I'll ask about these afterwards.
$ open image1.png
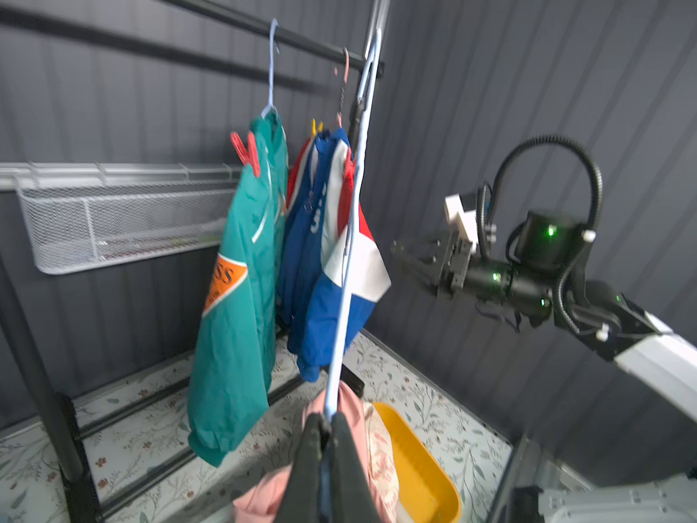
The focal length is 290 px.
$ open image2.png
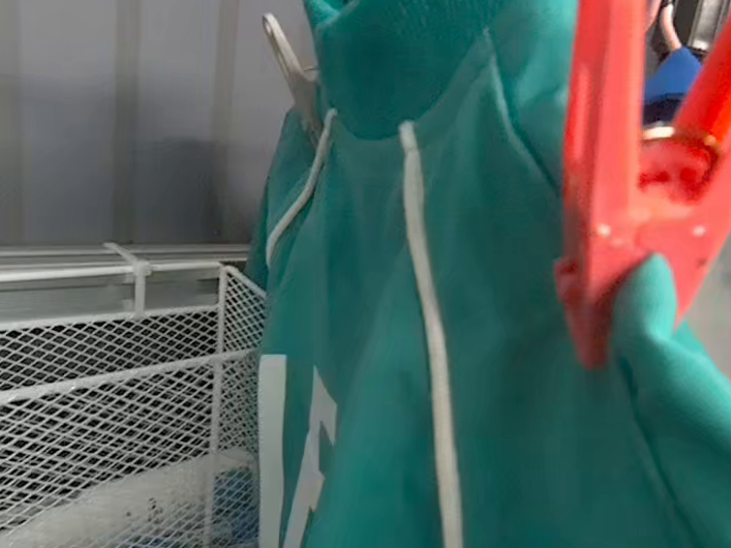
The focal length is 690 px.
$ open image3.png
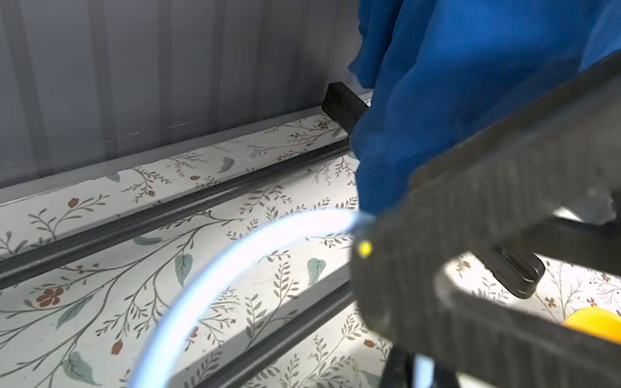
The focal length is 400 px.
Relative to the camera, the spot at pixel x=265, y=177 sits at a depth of 469 mm.
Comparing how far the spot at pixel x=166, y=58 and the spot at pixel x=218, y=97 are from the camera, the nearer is the spot at pixel x=166, y=58.
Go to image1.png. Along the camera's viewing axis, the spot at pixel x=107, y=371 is 639 mm out.
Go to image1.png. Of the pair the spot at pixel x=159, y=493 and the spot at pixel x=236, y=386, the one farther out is the spot at pixel x=159, y=493.
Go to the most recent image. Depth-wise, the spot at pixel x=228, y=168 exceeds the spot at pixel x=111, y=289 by 112 mm.
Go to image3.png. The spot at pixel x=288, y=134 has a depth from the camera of 575 mm.
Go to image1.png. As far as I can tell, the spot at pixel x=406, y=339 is 971 mm from the camera.
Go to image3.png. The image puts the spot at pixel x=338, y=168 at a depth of 545 mm.
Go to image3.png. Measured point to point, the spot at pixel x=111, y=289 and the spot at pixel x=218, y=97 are 242 mm apart.
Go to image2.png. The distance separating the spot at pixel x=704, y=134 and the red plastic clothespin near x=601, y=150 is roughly 17 mm.
